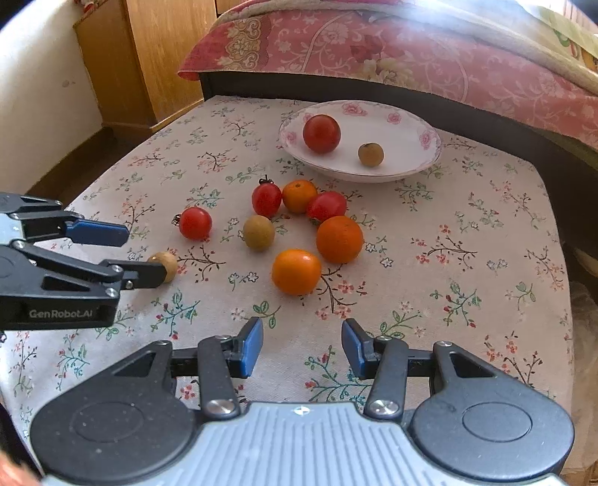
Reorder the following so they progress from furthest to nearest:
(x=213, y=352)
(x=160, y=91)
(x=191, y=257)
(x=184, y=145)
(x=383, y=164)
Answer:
(x=160, y=91)
(x=184, y=145)
(x=383, y=164)
(x=191, y=257)
(x=213, y=352)

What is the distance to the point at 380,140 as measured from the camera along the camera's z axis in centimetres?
30.7

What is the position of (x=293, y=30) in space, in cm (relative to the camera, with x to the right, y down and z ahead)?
(-1.3, -36.5, 33.2)

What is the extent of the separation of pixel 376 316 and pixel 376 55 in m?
0.355

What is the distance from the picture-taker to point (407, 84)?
12.24 inches

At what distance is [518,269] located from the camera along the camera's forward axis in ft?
0.623

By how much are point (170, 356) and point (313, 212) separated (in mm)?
168

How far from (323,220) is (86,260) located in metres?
0.242

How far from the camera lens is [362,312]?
0.609ft

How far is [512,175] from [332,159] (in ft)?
0.774

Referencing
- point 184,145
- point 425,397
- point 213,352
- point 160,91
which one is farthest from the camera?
point 160,91

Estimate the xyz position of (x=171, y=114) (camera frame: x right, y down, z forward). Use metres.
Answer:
(-0.427, -0.476, 0.756)

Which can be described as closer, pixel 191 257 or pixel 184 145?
pixel 191 257

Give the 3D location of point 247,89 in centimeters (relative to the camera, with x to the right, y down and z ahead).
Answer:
(-9.7, -30.8, 42.9)

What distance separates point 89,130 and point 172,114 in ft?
1.575

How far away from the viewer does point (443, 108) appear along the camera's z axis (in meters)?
0.309

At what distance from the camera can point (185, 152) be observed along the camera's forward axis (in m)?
0.332

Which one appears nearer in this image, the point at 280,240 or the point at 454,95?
the point at 280,240

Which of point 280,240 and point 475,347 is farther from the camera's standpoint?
point 280,240

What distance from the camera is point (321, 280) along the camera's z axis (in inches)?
8.02

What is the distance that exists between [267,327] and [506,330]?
0.177 meters

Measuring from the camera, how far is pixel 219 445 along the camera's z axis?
44mm

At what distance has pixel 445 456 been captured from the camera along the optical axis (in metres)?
0.038
